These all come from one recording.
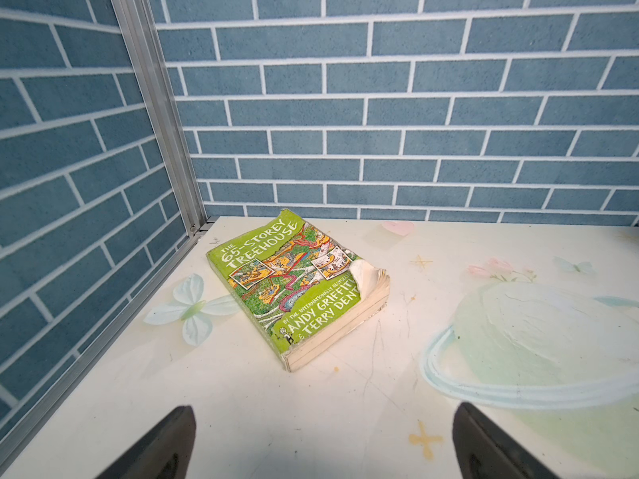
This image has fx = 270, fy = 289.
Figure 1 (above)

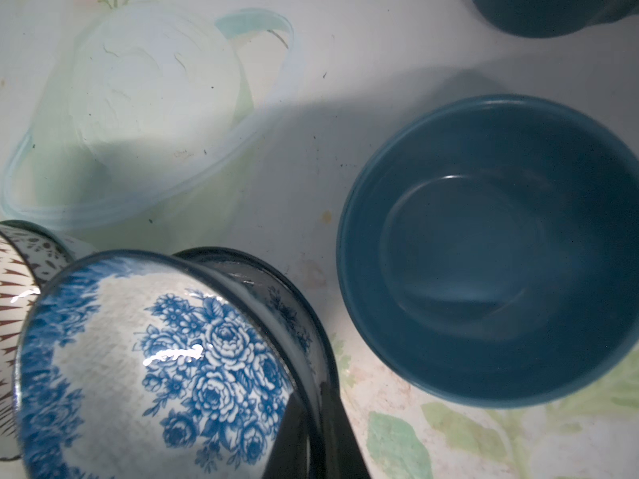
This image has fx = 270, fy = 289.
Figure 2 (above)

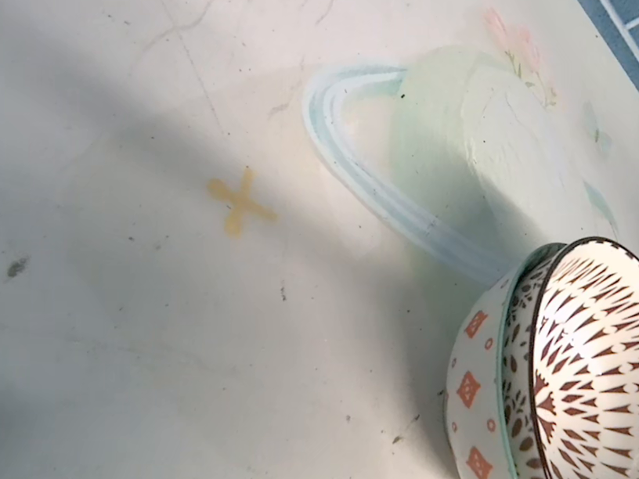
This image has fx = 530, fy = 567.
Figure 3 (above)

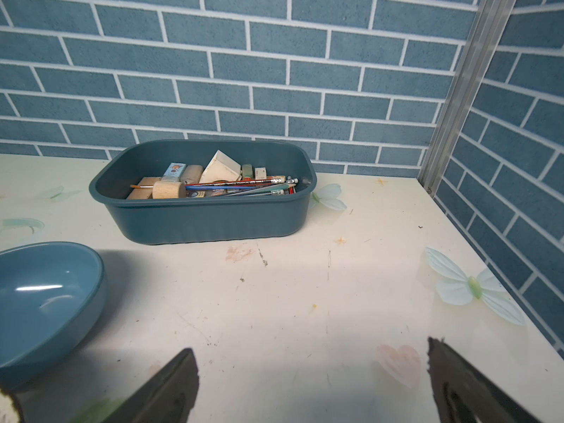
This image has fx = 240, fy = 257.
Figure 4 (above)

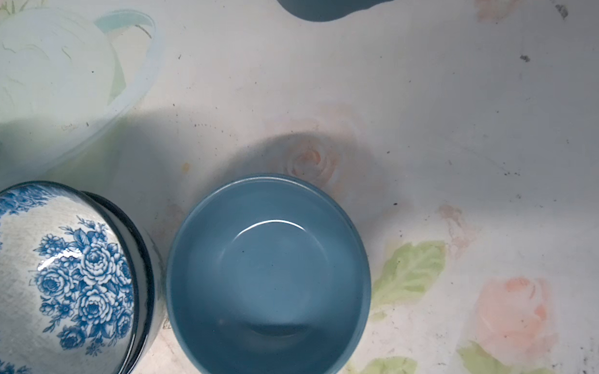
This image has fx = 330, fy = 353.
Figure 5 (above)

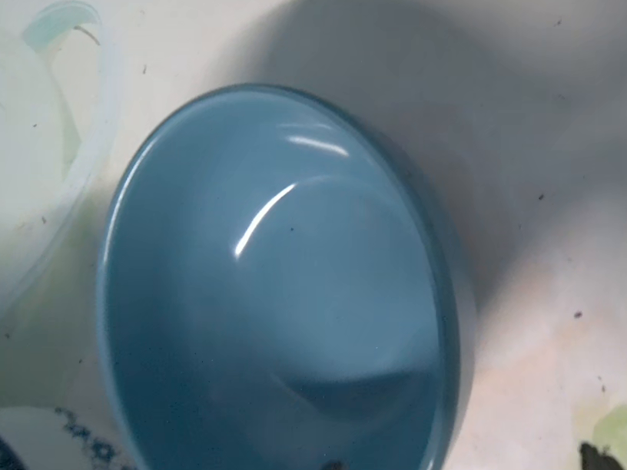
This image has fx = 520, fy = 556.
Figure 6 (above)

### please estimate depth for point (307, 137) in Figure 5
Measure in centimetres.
23.1 centimeters

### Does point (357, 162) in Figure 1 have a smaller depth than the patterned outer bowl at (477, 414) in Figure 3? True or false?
false

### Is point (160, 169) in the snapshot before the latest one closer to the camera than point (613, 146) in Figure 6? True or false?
false

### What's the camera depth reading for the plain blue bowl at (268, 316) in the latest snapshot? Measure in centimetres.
19.3 centimeters

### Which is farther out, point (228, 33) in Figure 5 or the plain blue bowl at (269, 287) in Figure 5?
point (228, 33) in Figure 5

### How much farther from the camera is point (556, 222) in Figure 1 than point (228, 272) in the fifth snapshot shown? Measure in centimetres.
24.6 centimeters

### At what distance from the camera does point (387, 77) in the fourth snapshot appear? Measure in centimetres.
38.3 centimeters

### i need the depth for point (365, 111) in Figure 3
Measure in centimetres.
23.0 centimeters

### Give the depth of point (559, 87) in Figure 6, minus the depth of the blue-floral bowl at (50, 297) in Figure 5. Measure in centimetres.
-6.2 centimeters

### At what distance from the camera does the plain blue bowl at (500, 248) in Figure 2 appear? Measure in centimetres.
14.8 centimeters

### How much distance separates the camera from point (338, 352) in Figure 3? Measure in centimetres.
19.2 centimeters

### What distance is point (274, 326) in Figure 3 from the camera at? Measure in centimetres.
18.0 centimeters

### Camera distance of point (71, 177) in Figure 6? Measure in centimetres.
26.9 centimeters

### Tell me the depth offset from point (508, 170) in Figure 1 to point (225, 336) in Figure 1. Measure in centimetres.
-16.3 centimeters

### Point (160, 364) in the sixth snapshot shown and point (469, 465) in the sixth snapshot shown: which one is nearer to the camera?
point (469, 465) in the sixth snapshot shown

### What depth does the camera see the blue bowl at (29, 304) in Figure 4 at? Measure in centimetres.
22.5 centimeters

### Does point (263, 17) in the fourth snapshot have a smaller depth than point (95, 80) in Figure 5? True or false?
false

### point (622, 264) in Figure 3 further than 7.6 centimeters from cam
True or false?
true

